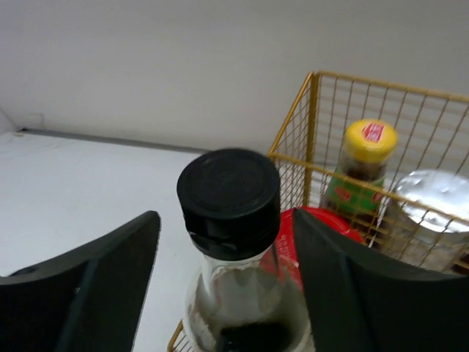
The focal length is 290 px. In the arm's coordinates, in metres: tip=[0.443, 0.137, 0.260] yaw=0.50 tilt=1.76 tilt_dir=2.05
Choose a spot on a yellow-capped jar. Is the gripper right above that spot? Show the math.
Yellow-capped jar: pixel (370, 139)
Going straight down, the gripper lands: below the picture
Gap right in the picture ~ 0.091 m
Gap up in the picture ~ 0.053 m
Picture right, in the arm's axes = (cos(yaw), sin(yaw)) = (cos(0.50), sin(0.50)) = (0.878, 0.479)
Picture up, in the arm's axes = (-sin(yaw), cos(yaw)) = (-0.479, 0.878)
Move = gap right * picture right + gap up * picture up = 0.091 * (0.878, 0.479) + 0.053 * (-0.479, 0.878) = (0.055, 0.090) m
Goal = tip + move = (0.443, 0.137) + (0.055, 0.090) = (0.498, 0.227) m
Length of the move = sqrt(0.055**2 + 0.090**2) = 0.105 m
Lined up (within 0.02 m)? 0.105 >= 0.02, so no
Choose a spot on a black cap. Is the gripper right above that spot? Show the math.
Black cap: pixel (229, 188)
Going straight down, the gripper lands: below the picture
Gap right in the picture ~ 0.009 m
Gap up in the picture ~ -0.044 m, ignoring height (the point only appears above the landing spot because of the viewpoint)
Picture right, in the arm's axes = (cos(yaw), sin(yaw)) = (cos(0.50), sin(0.50)) = (0.878, 0.479)
Picture up, in the arm's axes = (-sin(yaw), cos(yaw)) = (-0.479, 0.878)
Move = gap right * picture right + gap up * picture up = 0.009 * (0.878, 0.479) + (-0.044) * (-0.479, 0.878) = (0.029, -0.034) m
Goal = tip + move = (0.443, 0.137) + (0.029, -0.034) = (0.472, 0.103) m
Length of the move = sqrt(0.029**2 + (-0.034)**2) = 0.045 m
Lined up (within 0.02 m)? 0.045 >= 0.02, so no
